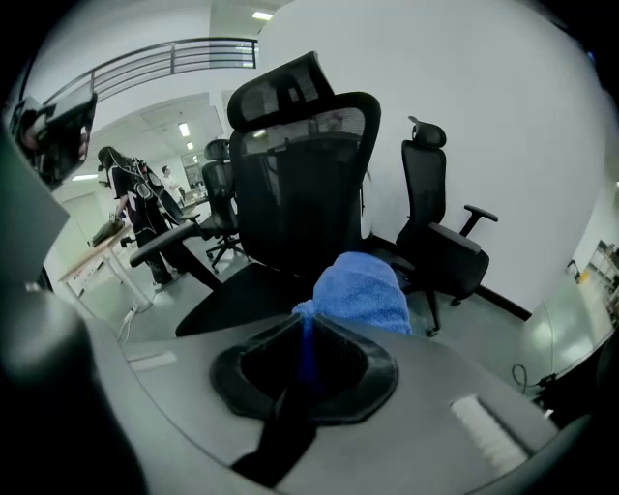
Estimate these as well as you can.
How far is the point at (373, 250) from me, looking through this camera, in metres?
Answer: 1.472 meters
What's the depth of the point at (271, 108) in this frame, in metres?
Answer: 0.316 meters
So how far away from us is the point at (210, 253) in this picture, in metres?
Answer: 1.666 meters
